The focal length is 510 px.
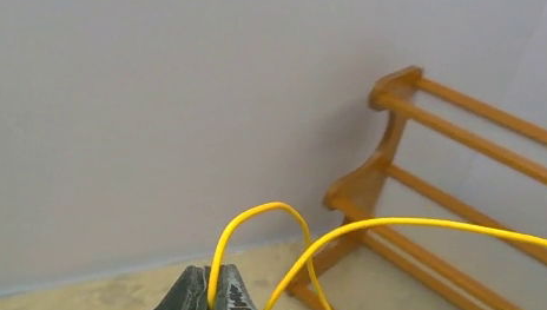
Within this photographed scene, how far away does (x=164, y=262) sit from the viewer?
72.3cm

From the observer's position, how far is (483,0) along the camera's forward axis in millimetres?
711

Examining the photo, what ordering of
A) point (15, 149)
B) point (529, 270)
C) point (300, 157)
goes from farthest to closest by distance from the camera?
1. point (300, 157)
2. point (529, 270)
3. point (15, 149)

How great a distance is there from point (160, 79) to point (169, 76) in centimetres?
1.0

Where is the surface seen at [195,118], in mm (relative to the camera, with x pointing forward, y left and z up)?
(613, 96, 43)

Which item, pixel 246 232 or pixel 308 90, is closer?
pixel 308 90

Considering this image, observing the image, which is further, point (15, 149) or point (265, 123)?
point (265, 123)

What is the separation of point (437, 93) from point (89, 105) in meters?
0.41

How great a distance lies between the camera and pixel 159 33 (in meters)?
0.54

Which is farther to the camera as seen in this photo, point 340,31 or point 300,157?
point 300,157

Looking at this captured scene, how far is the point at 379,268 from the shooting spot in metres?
0.78

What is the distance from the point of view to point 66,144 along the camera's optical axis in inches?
22.04

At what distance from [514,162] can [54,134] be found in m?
0.48

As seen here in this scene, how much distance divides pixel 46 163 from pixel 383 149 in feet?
1.41

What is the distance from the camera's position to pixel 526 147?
24.30 inches

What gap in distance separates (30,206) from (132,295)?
0.18 m

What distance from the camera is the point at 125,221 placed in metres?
0.65

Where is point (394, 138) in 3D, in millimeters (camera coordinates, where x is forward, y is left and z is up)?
(697, -161, 21)

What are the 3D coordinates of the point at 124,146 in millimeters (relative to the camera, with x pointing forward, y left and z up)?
(593, 177, 9)

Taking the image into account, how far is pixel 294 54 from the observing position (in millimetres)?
624

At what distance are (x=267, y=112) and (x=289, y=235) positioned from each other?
0.788ft

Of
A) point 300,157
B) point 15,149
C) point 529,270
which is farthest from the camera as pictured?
point 300,157

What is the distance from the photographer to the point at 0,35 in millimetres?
471
